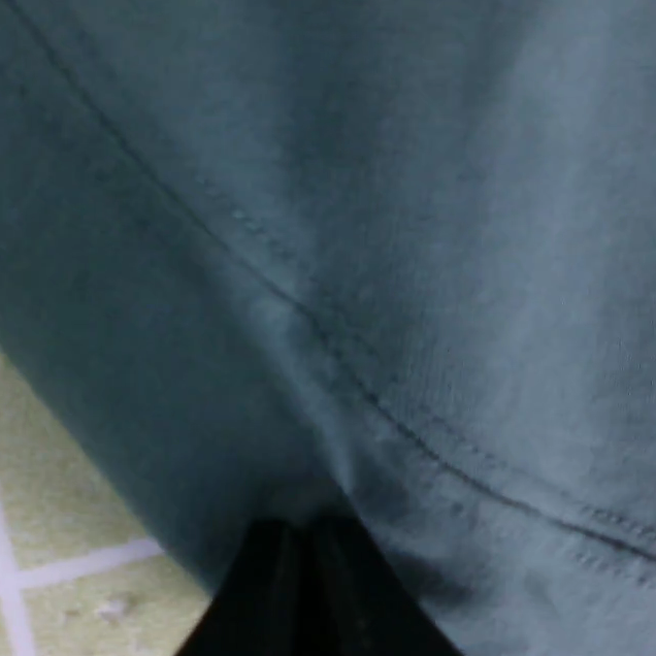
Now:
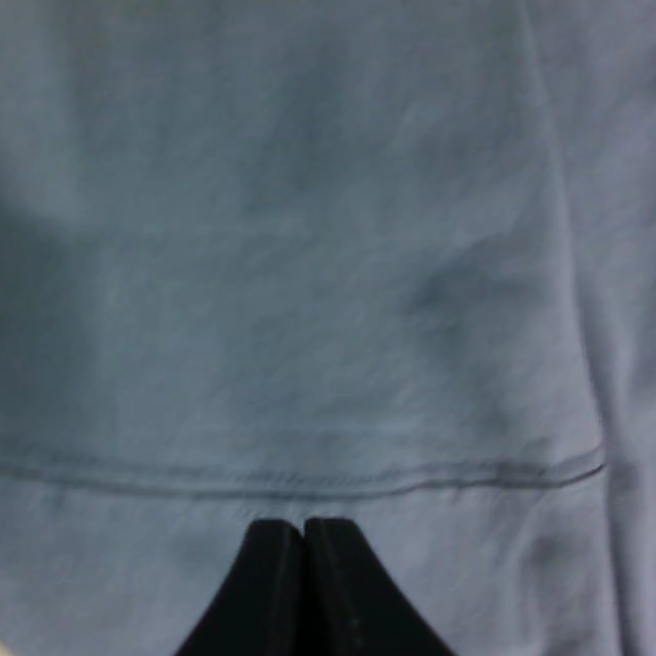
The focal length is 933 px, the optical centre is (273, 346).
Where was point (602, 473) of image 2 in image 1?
out of view
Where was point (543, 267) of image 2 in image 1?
out of view
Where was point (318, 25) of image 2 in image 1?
out of view
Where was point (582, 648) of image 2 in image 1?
out of view
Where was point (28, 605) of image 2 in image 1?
hidden
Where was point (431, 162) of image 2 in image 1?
out of view
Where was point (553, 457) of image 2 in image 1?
out of view
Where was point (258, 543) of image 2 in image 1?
on the gripper
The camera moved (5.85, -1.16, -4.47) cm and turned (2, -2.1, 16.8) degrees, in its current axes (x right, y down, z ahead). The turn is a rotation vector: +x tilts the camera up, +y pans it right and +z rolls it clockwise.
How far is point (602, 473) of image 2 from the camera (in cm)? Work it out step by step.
Same point in image 1: out of view, so can't triangulate
Estimated depth ~ 20.3 cm
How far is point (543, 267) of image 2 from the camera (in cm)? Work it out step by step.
Same point in image 1: out of view, so can't triangulate
Estimated depth ~ 18.8 cm
